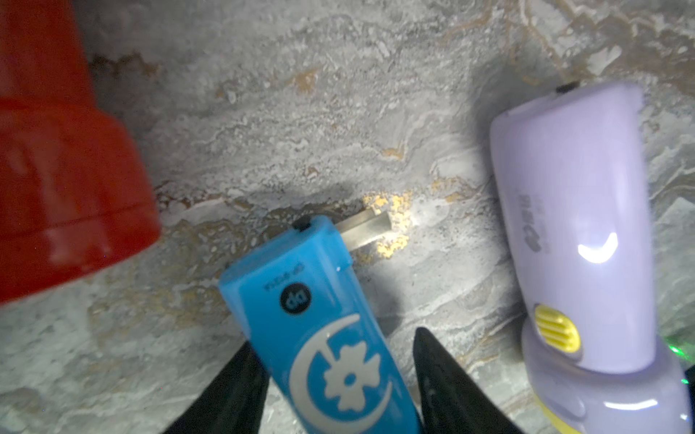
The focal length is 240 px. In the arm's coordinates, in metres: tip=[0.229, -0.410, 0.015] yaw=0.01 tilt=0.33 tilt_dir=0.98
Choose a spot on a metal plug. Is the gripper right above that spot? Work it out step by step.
Metal plug: pixel (363, 229)
Where the gripper would land: (342, 342)
Error right in the image ≈ 0.008 m
Error up in the image ≈ 0.043 m
Image right, in the arm's axes = (cos(yaw), sin(yaw)) = (cos(0.01), sin(0.01)) = (1.000, 0.010)
Image up, in the arm's axes = (-sin(yaw), cos(yaw)) = (-0.010, 1.000)
Move = error right × image right + error up × image up = 0.008 × (1.000, 0.010) + 0.043 × (-0.010, 1.000) = (0.008, 0.043) m
Goal = tip + move = (0.229, -0.410) + (0.008, 0.043) = (0.237, -0.367) m
Distance to move = √(0.008² + 0.043²) = 0.044 m
Lined up (within 0.02 m)? 0.044 ≥ 0.02, so no
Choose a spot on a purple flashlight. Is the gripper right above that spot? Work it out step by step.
Purple flashlight: pixel (576, 225)
Where the gripper would land: (342, 342)
Error right in the image ≈ 0.067 m
Error up in the image ≈ 0.048 m
Image right, in the arm's axes = (cos(yaw), sin(yaw)) = (cos(0.01), sin(0.01)) = (1.000, 0.010)
Image up, in the arm's axes = (-sin(yaw), cos(yaw)) = (-0.010, 1.000)
Move = error right × image right + error up × image up = 0.067 × (1.000, 0.010) + 0.048 × (-0.010, 1.000) = (0.067, 0.049) m
Goal = tip + move = (0.229, -0.410) + (0.067, 0.049) = (0.296, -0.361) m
Distance to move = √(0.067² + 0.049²) = 0.083 m
Lined up (within 0.02 m)? 0.083 ≥ 0.02, so no
